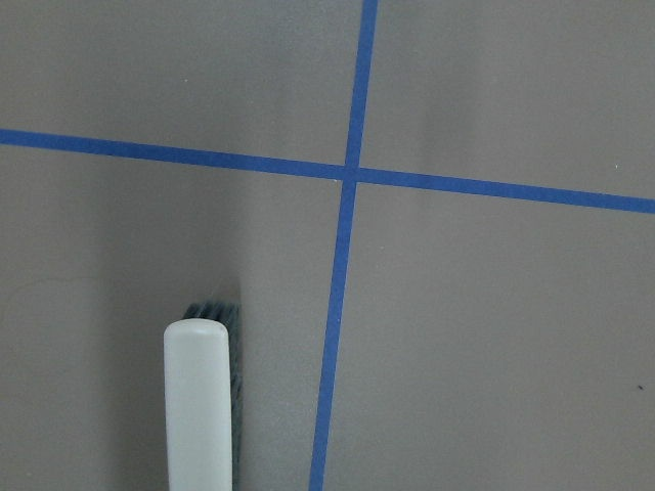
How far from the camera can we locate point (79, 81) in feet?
1.03

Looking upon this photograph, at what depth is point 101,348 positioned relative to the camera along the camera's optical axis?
1.082ft

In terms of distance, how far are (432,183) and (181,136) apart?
0.574 feet

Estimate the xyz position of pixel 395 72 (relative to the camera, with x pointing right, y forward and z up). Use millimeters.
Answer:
(46, 323, 117)

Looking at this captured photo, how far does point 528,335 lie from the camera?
0.34m

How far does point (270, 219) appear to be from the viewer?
328 millimetres

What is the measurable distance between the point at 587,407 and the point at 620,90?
23.1 centimetres

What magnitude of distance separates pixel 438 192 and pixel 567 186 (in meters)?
0.09

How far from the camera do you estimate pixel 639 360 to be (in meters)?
0.35

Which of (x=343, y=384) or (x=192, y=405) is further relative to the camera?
(x=343, y=384)

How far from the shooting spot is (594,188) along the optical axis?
1.105 ft

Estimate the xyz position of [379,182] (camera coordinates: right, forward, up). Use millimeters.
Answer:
(35, 329, 43)

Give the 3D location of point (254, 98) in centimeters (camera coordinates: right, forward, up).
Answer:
(-5.0, 32.0, 9.8)

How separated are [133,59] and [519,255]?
0.30 meters

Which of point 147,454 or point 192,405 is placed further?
point 147,454

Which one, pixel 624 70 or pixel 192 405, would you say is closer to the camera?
pixel 192 405

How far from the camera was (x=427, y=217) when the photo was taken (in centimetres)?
33.3

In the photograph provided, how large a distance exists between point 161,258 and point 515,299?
252 mm

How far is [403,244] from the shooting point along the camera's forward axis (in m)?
0.33

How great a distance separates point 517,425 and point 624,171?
0.655 feet

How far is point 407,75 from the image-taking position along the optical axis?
0.32m
